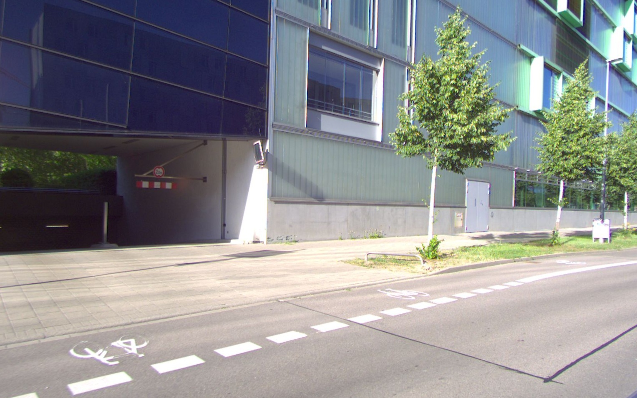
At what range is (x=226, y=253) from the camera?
10796mm

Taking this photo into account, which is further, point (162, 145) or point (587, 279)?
point (162, 145)

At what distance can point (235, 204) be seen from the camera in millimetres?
14275

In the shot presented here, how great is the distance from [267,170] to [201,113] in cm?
279

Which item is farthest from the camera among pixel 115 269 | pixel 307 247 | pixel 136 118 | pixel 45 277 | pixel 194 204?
pixel 194 204

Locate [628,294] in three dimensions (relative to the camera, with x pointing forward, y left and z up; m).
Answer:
(7.97, -5.71, -1.70)

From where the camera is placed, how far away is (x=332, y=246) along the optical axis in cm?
1350

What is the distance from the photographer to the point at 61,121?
9.30 metres

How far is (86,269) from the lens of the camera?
26.1ft

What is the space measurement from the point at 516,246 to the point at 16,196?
924 inches

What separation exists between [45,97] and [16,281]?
14.7 ft

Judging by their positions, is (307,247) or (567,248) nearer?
(307,247)

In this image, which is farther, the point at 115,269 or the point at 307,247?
the point at 307,247

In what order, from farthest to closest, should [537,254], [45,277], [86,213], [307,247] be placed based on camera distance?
[86,213], [537,254], [307,247], [45,277]

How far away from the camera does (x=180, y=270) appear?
8.41 meters

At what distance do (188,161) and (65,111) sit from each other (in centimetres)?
783

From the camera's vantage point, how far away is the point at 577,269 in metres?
11.3

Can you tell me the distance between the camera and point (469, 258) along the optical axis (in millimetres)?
12383

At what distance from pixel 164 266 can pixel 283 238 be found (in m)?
5.49

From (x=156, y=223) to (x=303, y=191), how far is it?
9.17 metres

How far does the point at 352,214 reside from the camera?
16054mm

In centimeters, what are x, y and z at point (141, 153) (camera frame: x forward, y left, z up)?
(2133, 933, 233)

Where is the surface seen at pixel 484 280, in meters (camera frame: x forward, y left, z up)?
(9.34, -3.64, -1.73)
